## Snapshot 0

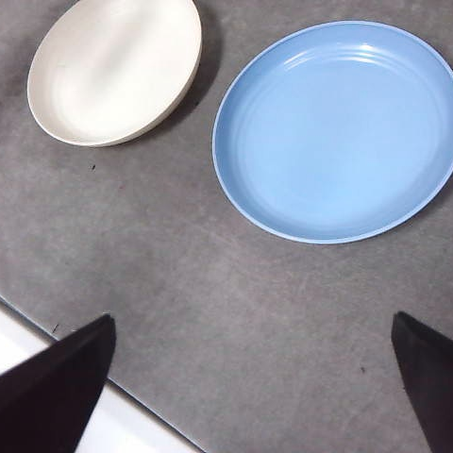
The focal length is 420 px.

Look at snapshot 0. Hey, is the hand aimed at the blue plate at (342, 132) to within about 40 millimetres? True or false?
false
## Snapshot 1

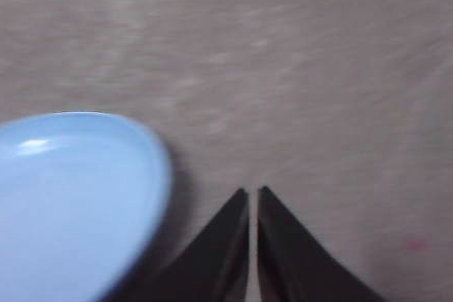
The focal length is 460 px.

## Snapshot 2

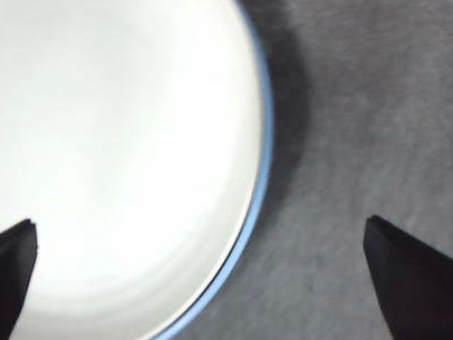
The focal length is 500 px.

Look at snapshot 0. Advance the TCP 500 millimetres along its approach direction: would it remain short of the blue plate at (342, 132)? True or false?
false
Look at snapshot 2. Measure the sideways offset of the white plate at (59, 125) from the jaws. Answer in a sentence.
Compared with the fingertips, the white plate at (59, 125) sits off to the side by 72 millimetres to the left.
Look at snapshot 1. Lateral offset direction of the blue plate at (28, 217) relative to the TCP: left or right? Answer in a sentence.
The blue plate at (28, 217) lies to the gripper's left.
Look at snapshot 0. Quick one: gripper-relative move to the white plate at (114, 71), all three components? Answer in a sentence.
I can touch the white plate at (114, 71) with my fingertips by moving 148 millimetres to the left, 60 millimetres up and 379 millimetres forward.
